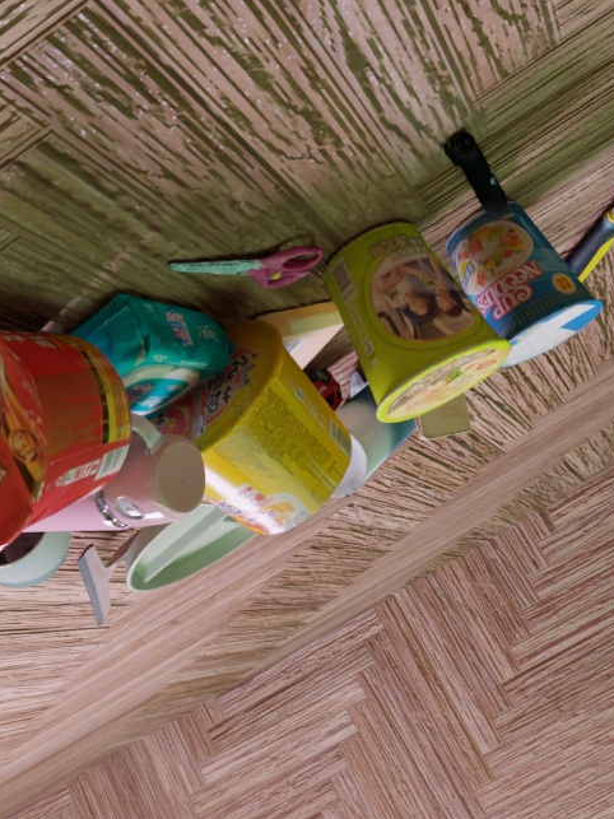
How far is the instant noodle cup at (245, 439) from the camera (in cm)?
87.1
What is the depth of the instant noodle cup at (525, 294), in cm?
94.8
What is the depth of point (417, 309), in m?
0.822
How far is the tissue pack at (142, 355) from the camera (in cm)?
81.3
